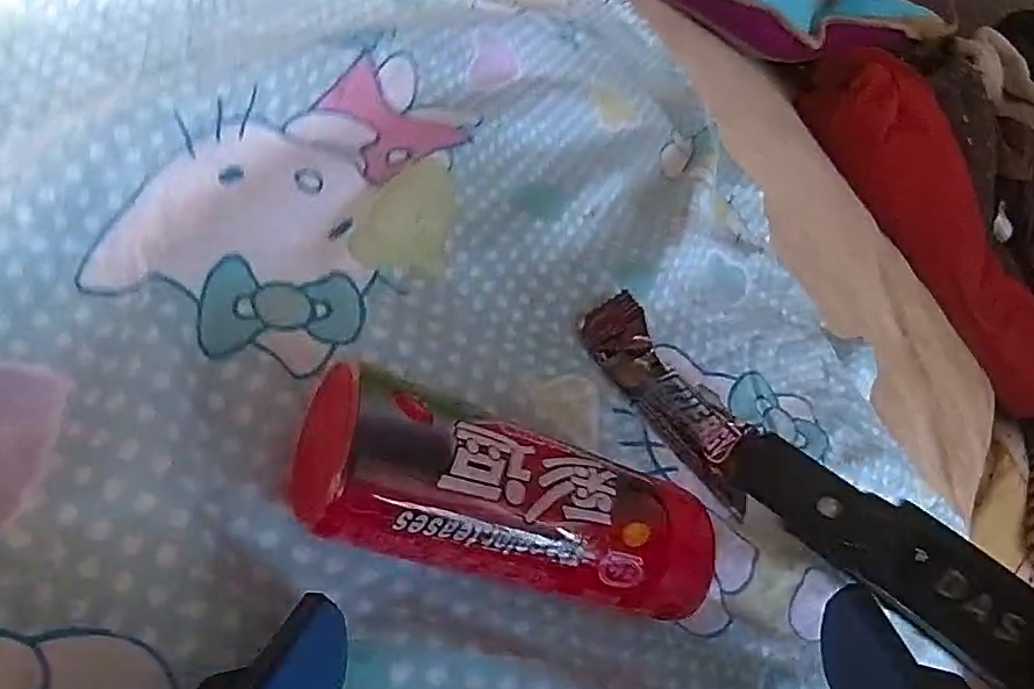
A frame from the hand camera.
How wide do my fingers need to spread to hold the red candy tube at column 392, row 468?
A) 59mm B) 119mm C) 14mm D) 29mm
D

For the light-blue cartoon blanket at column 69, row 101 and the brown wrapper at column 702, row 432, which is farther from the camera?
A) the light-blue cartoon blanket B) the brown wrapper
B

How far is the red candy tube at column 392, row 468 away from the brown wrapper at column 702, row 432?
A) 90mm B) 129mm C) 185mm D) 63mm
B

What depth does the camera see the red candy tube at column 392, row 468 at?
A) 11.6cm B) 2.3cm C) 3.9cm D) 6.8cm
A

